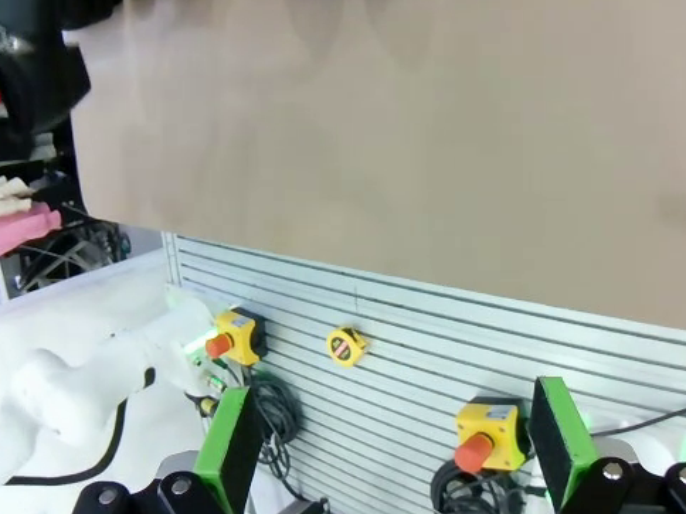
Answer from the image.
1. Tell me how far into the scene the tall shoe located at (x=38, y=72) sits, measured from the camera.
394 millimeters.
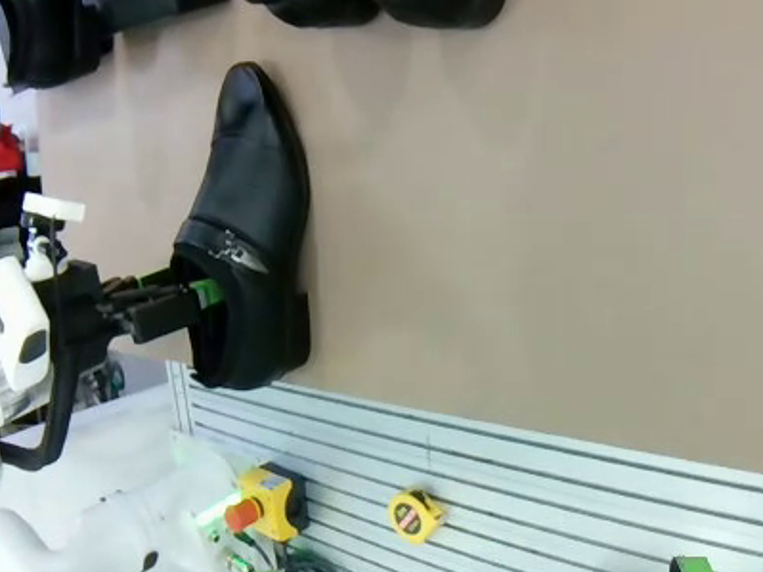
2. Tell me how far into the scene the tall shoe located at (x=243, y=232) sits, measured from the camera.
517 millimeters.
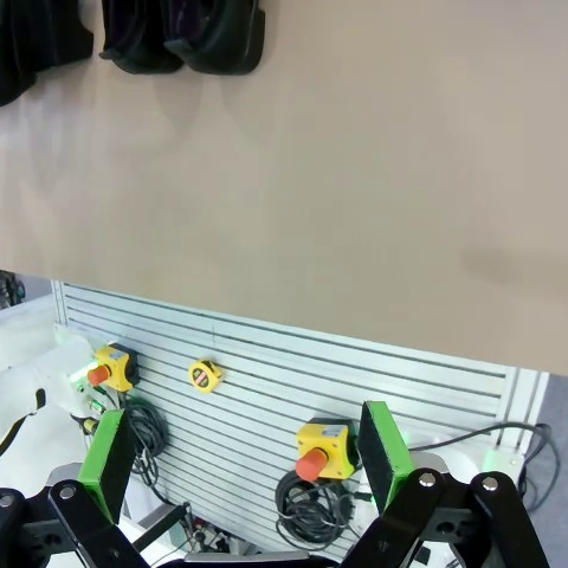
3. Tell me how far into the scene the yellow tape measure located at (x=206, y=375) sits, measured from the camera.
760 millimeters.
